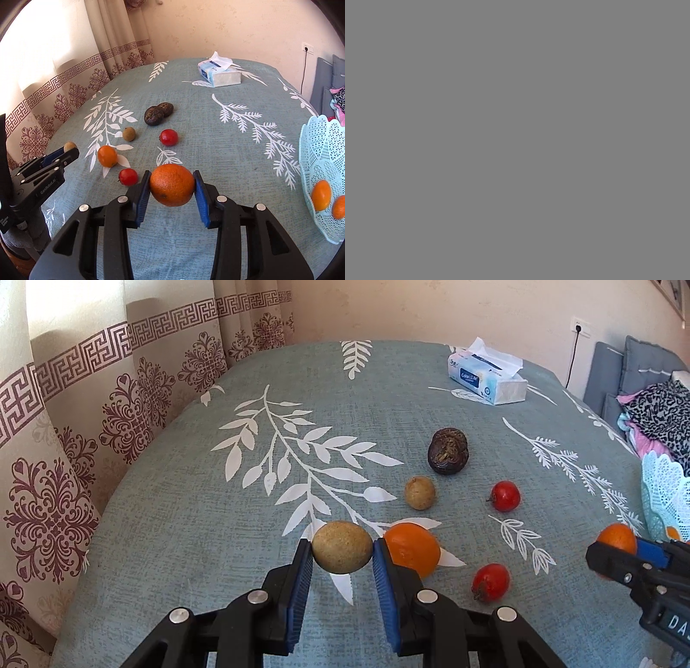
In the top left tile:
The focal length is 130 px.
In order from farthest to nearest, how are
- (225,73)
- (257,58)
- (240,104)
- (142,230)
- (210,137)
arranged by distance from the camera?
(257,58), (225,73), (240,104), (210,137), (142,230)

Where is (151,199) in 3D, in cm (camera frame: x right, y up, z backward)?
(-2.6, -7.8, -16.6)

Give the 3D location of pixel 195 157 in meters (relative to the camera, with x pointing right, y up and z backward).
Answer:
(0.038, -0.026, -0.199)

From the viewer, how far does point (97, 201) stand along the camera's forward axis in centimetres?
17.1

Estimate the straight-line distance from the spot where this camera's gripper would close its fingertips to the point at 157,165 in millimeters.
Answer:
77

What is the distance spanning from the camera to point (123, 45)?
2.144ft

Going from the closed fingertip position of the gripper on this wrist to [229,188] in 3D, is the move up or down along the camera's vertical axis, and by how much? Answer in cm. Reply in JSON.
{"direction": "down", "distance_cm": 2.5}

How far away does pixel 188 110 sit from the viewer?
28.5 cm

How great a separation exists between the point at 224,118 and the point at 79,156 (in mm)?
326

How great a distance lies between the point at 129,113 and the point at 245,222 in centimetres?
33.0

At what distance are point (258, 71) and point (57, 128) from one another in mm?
839

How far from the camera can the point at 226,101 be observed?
11.01 inches

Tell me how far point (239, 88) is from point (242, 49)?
900 mm

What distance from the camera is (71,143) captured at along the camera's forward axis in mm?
176

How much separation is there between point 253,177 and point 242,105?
0.17m

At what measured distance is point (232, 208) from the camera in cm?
6.4

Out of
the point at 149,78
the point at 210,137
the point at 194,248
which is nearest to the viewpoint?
the point at 194,248

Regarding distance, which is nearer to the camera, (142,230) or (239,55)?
(142,230)

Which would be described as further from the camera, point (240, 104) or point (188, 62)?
point (188, 62)

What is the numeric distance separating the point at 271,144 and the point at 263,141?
17 millimetres

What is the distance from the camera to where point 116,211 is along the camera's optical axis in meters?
0.06

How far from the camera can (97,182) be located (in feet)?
0.65

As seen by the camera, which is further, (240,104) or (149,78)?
(149,78)

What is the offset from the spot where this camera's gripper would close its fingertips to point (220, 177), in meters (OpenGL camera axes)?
(0.066, -0.013, -0.039)

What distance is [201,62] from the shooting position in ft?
1.24

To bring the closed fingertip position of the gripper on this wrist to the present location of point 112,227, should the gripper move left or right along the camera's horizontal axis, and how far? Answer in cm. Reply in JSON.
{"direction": "left", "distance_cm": 3.0}

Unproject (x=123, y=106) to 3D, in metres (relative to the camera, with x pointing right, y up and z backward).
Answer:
(-0.135, 0.099, -0.356)
